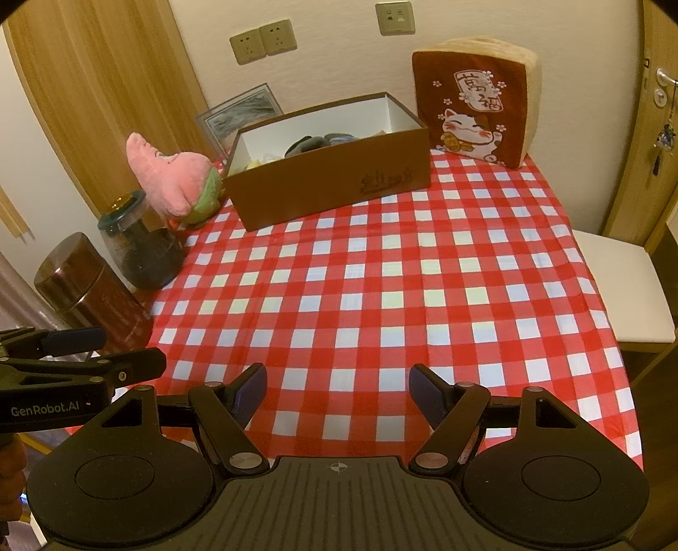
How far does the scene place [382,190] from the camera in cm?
52.5

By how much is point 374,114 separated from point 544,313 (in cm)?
55.5

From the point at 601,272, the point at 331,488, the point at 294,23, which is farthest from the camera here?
the point at 601,272

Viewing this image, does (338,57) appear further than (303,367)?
Yes

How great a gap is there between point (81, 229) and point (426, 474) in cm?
65.2

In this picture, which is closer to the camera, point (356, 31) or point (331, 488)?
point (331, 488)

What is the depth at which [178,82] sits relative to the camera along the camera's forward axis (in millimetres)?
620

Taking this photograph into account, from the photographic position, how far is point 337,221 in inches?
20.51

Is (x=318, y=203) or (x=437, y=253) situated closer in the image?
(x=437, y=253)

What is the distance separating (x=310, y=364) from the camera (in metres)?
0.360

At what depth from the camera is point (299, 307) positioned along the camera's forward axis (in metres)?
0.422

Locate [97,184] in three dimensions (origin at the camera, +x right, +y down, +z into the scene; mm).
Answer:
(-459, -205, 446)

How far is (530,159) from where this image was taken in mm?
536

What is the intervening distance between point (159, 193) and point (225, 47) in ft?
1.586

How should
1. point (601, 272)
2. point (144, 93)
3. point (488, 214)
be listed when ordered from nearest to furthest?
point (488, 214)
point (144, 93)
point (601, 272)

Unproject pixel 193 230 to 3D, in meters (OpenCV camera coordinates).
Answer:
(-0.303, -0.129, 0.600)

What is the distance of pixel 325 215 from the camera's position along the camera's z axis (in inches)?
21.13

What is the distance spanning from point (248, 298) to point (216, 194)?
0.287 metres

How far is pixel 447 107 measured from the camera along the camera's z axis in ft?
1.691

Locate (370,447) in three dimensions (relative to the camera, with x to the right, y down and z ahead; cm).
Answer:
(3.1, 15.1, 28.3)

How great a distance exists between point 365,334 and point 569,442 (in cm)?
32.0

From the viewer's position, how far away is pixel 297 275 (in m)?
0.464

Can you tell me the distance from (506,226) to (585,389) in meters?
0.276
